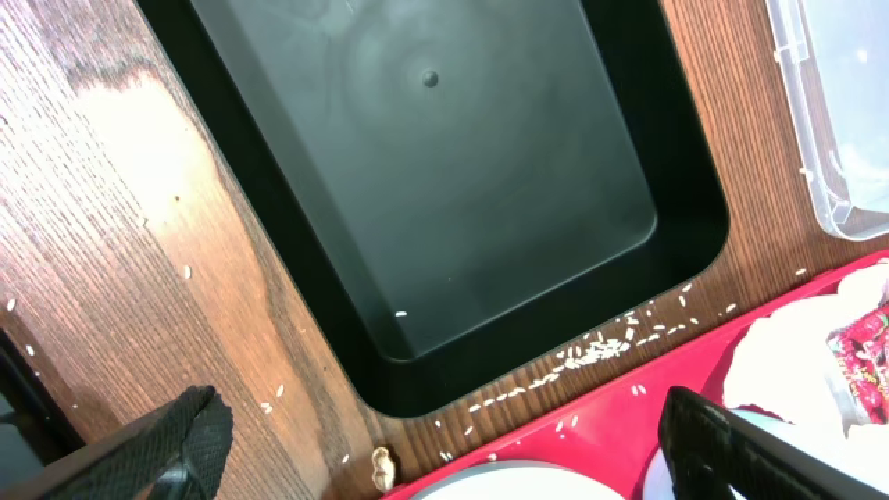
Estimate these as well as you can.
**I need the approach-axis distance from the fingertips to the black tray seen at (x=461, y=143). Give it in centimetres.**
about 15.2 centimetres

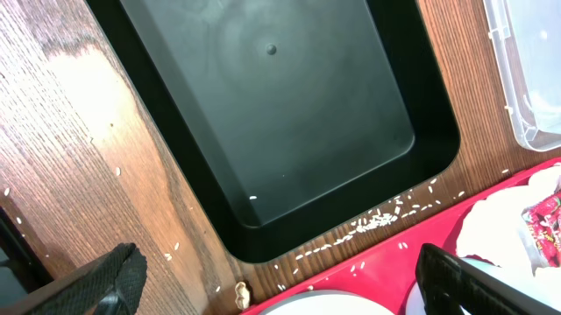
**I need the approach-axis distance from the fingertips to the black tray seen at (x=291, y=90). Give it in centimetres.**
about 15.2 centimetres

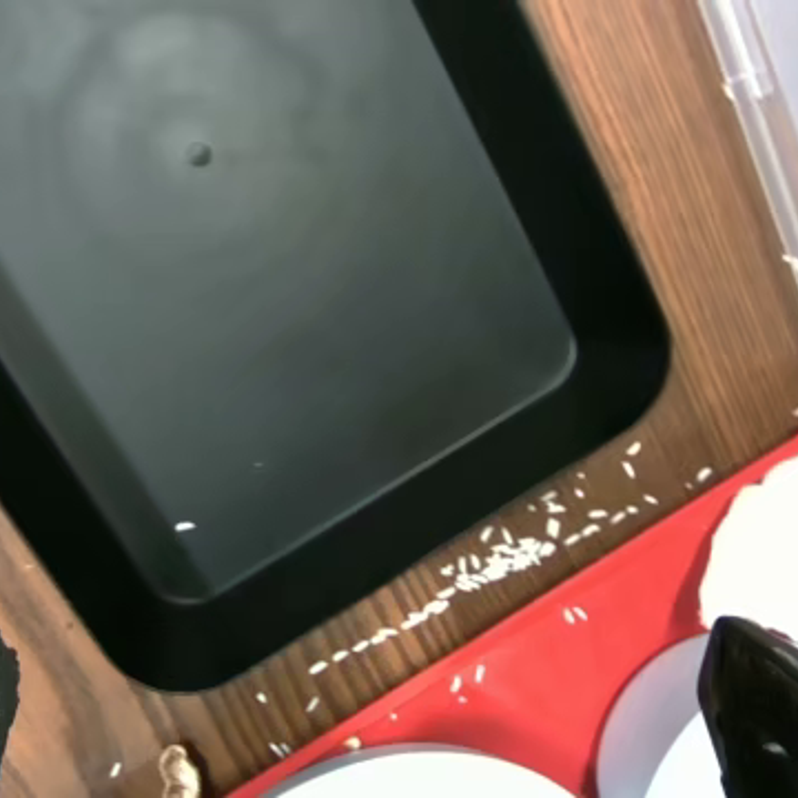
**I need the approach-axis distance from the fingertips to the red tray seen at (x=561, y=666). Give it in centimetres.**
about 12.5 centimetres

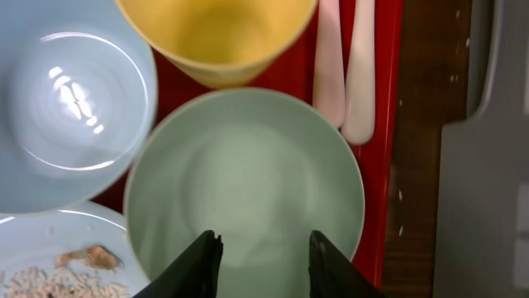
**I need the approach-axis distance from the fingertips to the red tray seen at (x=287, y=78). Give it in centimetres.**
about 11.6 centimetres

